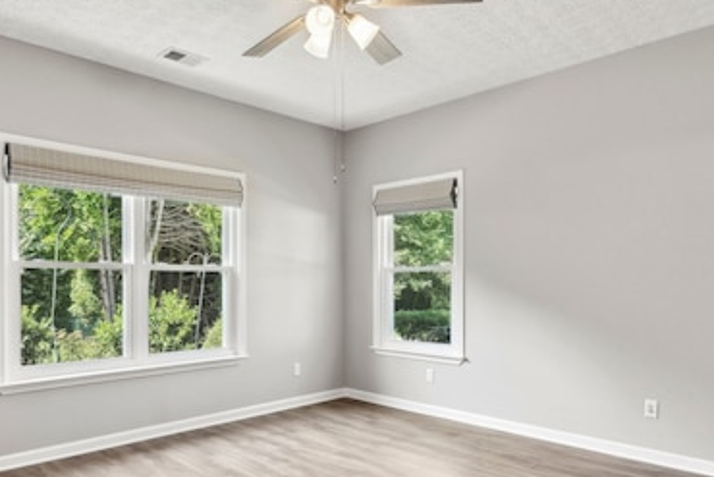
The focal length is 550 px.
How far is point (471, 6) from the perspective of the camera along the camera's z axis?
3356mm

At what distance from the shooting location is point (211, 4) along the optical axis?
3.22 m

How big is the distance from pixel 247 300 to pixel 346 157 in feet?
6.26

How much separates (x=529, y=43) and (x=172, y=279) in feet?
10.2

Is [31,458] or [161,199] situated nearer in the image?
[31,458]

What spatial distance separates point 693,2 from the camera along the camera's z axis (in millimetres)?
3388

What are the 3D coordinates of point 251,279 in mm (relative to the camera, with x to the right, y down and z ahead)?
(-946, 373, 4841)

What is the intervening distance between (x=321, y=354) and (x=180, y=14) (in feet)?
10.8

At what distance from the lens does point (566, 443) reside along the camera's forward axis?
13.3 feet

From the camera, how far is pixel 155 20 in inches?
133

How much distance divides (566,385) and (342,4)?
9.92 ft

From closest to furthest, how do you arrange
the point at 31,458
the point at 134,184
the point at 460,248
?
1. the point at 31,458
2. the point at 134,184
3. the point at 460,248

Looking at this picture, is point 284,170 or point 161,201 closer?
point 161,201

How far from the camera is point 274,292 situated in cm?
503

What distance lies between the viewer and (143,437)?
396cm

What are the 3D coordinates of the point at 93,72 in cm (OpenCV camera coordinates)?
(-188, -117, 393)

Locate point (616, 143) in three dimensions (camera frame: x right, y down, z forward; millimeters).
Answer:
(1778, -631, 4042)

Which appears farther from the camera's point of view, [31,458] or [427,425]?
[427,425]

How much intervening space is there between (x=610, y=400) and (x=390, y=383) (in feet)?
6.50

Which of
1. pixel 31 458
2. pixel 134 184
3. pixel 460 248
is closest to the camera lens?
pixel 31 458

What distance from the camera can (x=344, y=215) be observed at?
5.76 meters

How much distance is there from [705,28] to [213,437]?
432cm

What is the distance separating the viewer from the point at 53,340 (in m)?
3.64
